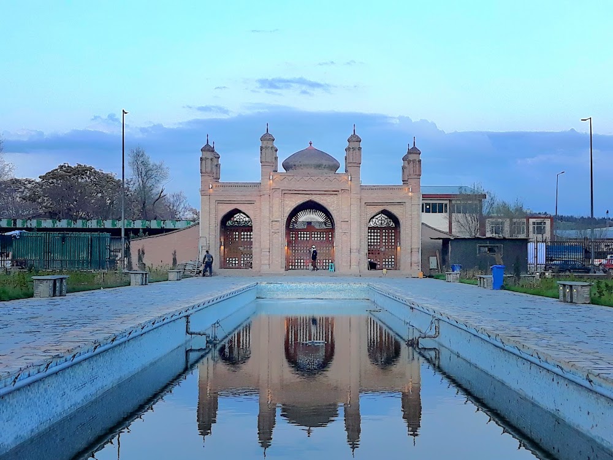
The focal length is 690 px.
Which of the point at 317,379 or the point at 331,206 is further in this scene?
the point at 331,206

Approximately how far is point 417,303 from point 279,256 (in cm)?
1800

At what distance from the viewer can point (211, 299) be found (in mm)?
15383

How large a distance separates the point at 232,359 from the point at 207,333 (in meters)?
2.75

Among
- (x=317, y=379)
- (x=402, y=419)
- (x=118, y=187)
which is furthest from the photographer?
(x=118, y=187)

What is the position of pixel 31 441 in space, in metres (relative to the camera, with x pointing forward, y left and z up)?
(6.22, 2.48, -1.90)

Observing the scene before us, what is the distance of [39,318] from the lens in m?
10.9

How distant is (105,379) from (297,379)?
107 inches

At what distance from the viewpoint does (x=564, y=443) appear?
6.54m

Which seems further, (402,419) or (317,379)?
(317,379)

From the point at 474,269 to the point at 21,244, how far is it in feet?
63.1

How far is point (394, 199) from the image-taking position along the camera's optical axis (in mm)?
32656

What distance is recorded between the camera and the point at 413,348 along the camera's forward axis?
41.9ft

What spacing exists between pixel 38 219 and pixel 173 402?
35436mm

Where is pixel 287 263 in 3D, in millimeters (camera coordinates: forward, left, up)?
(33969, 919, -1643)

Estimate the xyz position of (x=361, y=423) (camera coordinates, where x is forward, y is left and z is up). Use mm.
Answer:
(7477, -600, -2093)

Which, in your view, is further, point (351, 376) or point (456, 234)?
point (456, 234)

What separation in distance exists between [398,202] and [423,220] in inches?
870

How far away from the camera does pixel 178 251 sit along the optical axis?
35.3m

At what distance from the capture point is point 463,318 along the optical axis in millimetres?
11547

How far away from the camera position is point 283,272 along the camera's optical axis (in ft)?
106

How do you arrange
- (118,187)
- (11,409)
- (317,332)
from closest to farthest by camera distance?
(11,409)
(317,332)
(118,187)

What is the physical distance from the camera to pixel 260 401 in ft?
27.7
